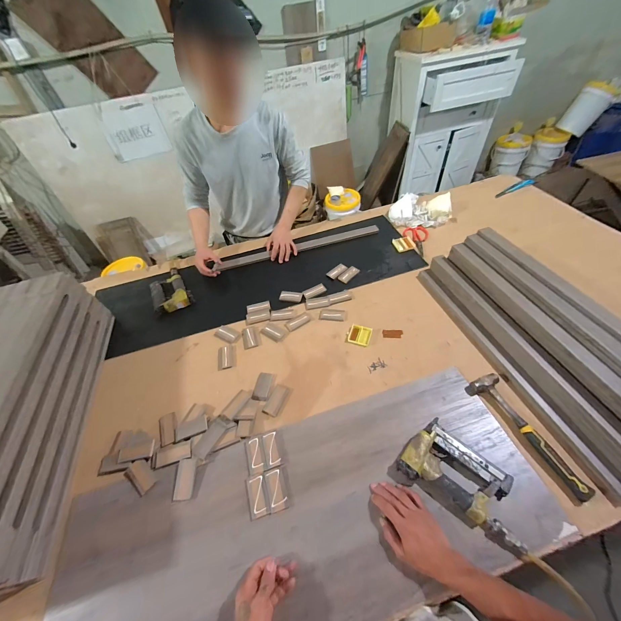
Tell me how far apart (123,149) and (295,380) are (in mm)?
2474

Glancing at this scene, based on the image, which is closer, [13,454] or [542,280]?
[13,454]

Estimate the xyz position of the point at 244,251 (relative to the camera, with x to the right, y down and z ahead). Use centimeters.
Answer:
(-28.7, -25.5, 115.9)

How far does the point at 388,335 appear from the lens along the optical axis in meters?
0.842

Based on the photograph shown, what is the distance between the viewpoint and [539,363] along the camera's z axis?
67.5 centimetres

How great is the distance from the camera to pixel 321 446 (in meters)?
0.643

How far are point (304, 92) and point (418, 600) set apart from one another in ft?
9.862

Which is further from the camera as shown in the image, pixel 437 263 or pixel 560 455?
pixel 437 263

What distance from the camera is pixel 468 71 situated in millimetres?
2016

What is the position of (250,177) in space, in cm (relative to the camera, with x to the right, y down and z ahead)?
(-23.8, -52.2, 105.6)

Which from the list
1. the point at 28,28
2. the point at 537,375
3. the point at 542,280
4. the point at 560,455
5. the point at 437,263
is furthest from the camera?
the point at 28,28

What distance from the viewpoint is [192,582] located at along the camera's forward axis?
528 mm

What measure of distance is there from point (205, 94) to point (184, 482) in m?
1.106

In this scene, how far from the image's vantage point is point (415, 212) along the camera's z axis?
1.233 meters

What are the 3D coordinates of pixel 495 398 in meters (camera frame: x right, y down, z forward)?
(0.467, 0.222, 0.678)

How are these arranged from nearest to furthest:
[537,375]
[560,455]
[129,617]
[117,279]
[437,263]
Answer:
[129,617], [560,455], [537,375], [437,263], [117,279]

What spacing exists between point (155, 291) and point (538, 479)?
4.132 feet

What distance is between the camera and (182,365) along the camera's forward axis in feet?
2.740

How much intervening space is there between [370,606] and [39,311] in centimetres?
101.9

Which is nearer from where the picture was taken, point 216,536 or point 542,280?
point 216,536

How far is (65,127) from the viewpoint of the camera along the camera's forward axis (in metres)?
1.843

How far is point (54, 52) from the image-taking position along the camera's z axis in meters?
1.773

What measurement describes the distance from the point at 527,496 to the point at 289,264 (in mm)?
975
